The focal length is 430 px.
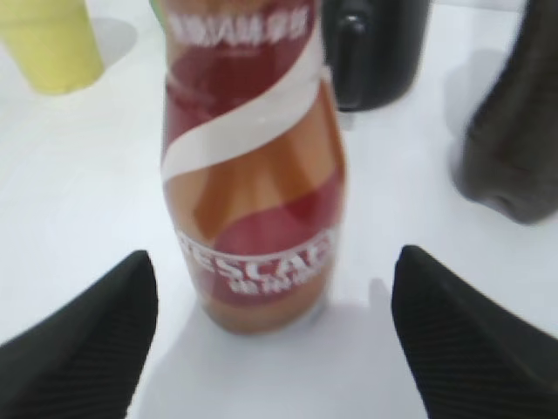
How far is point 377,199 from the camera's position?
19.9 cm

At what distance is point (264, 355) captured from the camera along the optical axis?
15.5cm

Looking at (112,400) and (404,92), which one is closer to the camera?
(112,400)

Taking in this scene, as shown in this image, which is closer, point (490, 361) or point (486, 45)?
point (490, 361)

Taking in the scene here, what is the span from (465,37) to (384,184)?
137 millimetres

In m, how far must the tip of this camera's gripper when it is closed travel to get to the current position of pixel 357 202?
0.088

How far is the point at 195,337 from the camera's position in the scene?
161mm

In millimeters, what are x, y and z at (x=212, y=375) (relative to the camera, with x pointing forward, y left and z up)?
(151, 24, -64)

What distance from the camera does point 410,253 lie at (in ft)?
0.365

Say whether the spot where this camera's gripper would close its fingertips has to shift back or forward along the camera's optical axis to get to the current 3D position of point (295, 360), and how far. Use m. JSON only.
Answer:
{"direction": "forward", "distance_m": 0.033}

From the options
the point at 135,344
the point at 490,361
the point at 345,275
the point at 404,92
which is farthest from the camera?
the point at 404,92

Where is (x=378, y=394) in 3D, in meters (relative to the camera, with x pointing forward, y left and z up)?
(0.145, -0.033, -0.067)

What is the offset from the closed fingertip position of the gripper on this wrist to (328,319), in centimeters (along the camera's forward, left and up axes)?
(4.2, -1.9, -2.2)

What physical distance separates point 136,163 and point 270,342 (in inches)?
4.74

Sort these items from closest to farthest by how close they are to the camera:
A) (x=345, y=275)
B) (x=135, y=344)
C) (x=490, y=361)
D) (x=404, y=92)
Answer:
(x=490, y=361), (x=135, y=344), (x=345, y=275), (x=404, y=92)

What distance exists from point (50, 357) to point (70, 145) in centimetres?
18.9

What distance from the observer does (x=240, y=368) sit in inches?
6.02

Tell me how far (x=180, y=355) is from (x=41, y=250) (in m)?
0.085

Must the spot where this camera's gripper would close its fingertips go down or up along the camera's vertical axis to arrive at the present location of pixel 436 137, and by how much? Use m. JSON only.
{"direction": "up", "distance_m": 0.054}

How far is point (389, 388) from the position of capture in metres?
0.146

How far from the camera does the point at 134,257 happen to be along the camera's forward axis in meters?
0.113

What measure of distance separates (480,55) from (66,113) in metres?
0.252

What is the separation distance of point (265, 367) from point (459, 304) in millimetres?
88

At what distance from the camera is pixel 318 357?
154 mm

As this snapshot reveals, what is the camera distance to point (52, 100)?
26.7 cm

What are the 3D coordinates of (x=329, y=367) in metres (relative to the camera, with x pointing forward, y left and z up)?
(0.151, -0.017, -0.061)

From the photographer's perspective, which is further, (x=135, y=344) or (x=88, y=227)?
(x=88, y=227)
